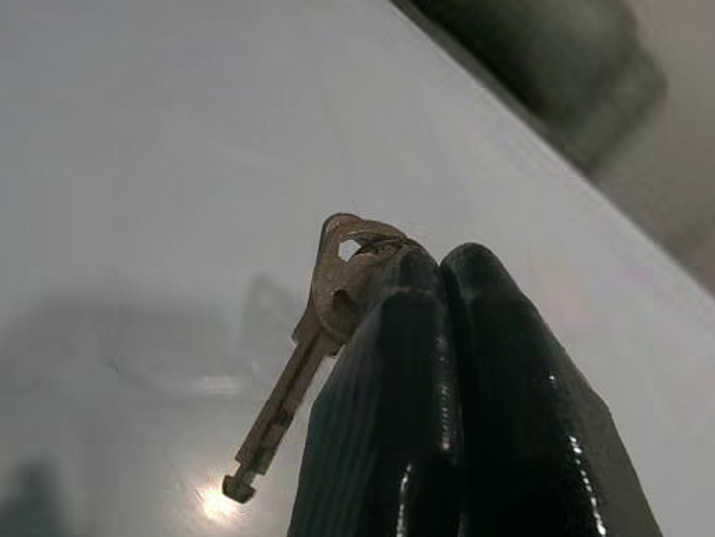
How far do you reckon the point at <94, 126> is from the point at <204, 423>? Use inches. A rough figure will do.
4 in.

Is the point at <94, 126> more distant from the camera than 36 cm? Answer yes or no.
No.

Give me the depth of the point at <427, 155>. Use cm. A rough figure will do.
35 cm.

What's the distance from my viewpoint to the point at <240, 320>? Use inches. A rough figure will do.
7 in.

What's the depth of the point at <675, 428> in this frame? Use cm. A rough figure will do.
30 cm.

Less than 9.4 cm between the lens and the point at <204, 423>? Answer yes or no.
No.

